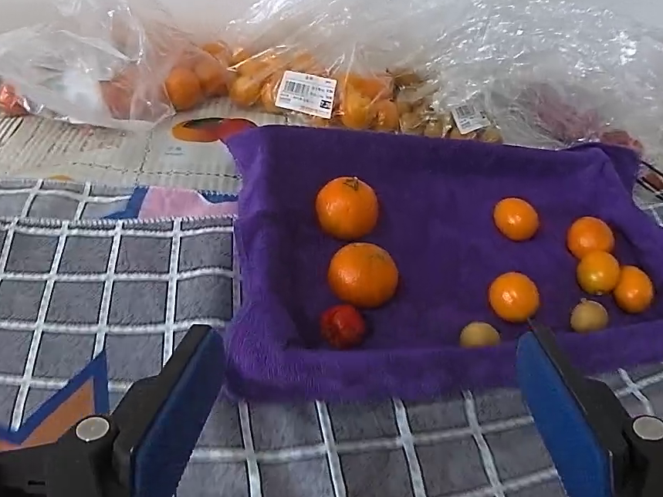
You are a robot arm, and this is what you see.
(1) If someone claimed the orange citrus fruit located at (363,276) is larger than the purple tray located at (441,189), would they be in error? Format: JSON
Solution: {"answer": "yes"}
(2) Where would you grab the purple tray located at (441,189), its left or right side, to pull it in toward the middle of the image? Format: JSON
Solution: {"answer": "left"}
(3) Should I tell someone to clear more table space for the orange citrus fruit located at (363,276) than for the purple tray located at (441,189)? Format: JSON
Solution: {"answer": "no"}
